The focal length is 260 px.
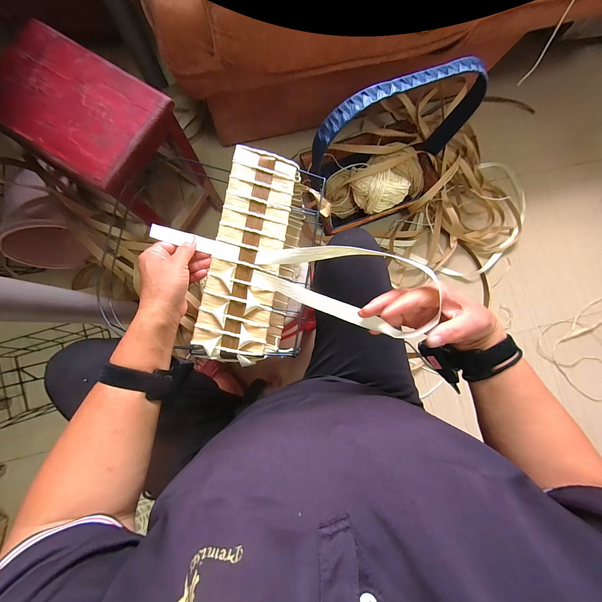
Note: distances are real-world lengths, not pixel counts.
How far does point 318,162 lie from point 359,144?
0.35 meters

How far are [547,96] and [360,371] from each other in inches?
57.80

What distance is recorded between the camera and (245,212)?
401 millimetres

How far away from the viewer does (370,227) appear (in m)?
0.98

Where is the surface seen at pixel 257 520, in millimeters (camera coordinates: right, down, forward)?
(-32, 163, 193)

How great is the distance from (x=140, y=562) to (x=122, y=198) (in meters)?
0.58

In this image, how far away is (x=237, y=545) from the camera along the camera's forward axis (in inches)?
7.25

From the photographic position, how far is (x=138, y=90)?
496 millimetres

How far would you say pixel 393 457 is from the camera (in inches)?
8.70

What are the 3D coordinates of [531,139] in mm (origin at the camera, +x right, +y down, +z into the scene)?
(922, -646, 1041)

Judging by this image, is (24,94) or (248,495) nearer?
(248,495)

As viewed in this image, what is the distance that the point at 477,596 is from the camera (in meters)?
0.14

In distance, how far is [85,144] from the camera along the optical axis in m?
0.48

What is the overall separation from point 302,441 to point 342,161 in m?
0.92

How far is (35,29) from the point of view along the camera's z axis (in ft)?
1.67

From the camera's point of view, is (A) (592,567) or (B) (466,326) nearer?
(A) (592,567)

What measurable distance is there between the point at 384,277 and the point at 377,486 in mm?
383

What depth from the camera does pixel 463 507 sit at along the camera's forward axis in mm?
190

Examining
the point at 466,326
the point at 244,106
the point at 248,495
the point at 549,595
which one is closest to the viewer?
the point at 549,595

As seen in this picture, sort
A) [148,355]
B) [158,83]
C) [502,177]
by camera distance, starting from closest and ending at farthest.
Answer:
[148,355] < [158,83] < [502,177]

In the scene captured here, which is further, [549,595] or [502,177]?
[502,177]

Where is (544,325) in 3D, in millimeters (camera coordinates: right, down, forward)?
(885, 89, 945)

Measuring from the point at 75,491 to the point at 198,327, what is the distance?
0.20 metres
